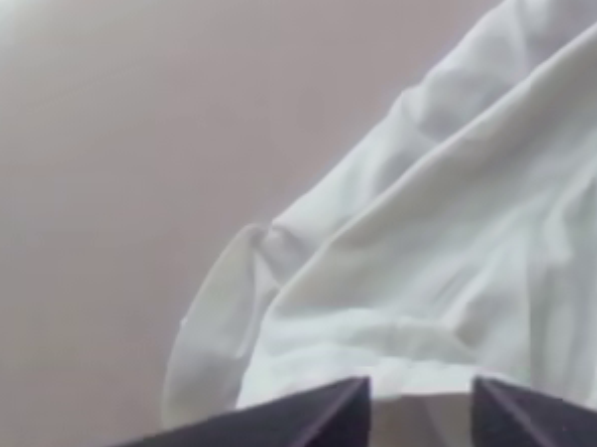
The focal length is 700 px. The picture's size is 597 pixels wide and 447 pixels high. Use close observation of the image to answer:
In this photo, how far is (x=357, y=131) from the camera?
0.286 meters

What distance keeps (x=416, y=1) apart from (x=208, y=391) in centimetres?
19.6

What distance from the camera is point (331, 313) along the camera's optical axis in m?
0.225

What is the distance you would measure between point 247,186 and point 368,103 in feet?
0.202

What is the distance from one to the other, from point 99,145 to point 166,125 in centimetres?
3.4

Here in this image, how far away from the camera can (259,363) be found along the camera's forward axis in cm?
21.2

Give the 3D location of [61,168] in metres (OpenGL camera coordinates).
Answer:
(-0.111, 0.025, -0.312)

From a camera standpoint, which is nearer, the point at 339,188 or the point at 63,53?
the point at 339,188

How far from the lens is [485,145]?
0.815 ft

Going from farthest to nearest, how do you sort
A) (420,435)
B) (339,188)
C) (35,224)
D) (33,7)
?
1. (33,7)
2. (35,224)
3. (339,188)
4. (420,435)

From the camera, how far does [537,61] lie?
0.869 ft

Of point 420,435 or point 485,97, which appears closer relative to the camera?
point 420,435

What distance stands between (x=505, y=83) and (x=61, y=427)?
8.87 inches

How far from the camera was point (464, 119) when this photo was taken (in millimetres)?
257

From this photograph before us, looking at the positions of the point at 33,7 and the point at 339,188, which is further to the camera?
the point at 33,7

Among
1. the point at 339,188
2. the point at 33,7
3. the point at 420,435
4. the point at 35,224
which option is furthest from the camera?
the point at 33,7

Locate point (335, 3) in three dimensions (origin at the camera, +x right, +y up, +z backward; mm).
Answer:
(16, 104, -316)

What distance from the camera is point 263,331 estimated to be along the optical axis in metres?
0.221

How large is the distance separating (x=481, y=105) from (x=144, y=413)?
17.6 cm

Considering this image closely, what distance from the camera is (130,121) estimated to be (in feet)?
1.028

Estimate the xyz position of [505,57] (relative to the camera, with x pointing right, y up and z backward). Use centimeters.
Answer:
(8.2, 6.7, -26.6)

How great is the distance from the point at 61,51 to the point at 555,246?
262mm

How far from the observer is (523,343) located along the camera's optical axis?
20.6 cm
